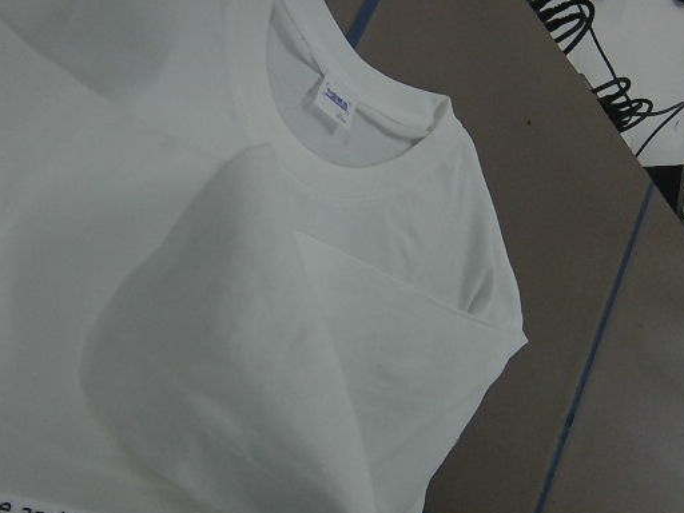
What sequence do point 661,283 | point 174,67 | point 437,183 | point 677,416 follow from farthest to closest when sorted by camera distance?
point 677,416 → point 661,283 → point 437,183 → point 174,67

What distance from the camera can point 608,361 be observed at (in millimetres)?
620

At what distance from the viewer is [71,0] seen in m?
0.286

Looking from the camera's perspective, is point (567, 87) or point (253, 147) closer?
point (253, 147)

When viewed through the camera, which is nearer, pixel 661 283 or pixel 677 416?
pixel 661 283

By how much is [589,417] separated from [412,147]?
0.345m

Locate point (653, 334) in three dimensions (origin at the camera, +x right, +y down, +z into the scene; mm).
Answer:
(334, 84, 678)

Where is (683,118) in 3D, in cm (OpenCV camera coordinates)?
(48.4, -19.6, 90.0)

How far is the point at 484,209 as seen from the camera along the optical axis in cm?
48.1

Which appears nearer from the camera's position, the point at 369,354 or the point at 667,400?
the point at 369,354

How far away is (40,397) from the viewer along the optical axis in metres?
0.285

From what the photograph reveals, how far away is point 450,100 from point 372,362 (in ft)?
0.643

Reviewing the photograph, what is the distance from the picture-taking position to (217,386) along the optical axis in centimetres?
21.2

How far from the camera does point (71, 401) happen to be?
293mm

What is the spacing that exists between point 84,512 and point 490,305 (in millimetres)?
321

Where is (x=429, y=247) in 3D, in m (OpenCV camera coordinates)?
(0.062, -0.006, 0.447)

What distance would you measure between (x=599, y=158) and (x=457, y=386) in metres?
0.271

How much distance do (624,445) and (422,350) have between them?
1.108 feet

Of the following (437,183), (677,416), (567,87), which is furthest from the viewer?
(677,416)

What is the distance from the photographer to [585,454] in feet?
1.981

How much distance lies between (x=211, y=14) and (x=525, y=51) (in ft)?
0.917

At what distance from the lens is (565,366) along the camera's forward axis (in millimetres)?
572

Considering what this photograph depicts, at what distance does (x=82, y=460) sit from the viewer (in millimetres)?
298
